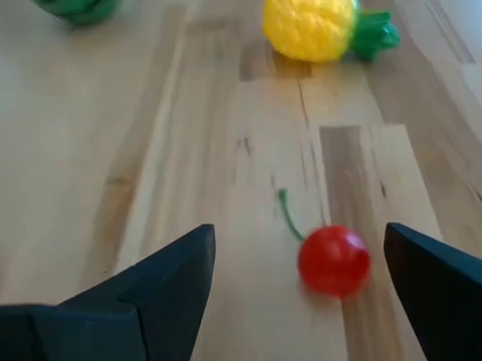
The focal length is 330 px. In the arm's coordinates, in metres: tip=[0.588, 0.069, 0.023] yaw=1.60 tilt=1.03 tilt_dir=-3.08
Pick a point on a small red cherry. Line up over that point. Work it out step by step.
Small red cherry: at (332, 262)
Where the gripper would land: (302, 251)
Gap right in the image ≈ 0.010 m
Gap up in the image ≈ -0.005 m
Image right, in the arm's axes = (cos(yaw), sin(yaw)) = (cos(1.60), sin(1.60)) = (-0.029, 1.000)
Image up, in the arm's axes = (-sin(yaw), cos(yaw)) = (-1.000, -0.029)
Move = gap right · image right + gap up · image up = 0.010 · (-0.029, 1.000) + (-0.005) · (-1.000, -0.029) = (0.005, 0.010) m
Target = tip + move = (0.588, 0.069) + (0.005, 0.010) = (0.593, 0.079) m
Distance to move = √(0.005² + 0.010²) = 0.011 m
Lined up to begin with (within 0.02 m)? 0.011 < 0.02, so yes
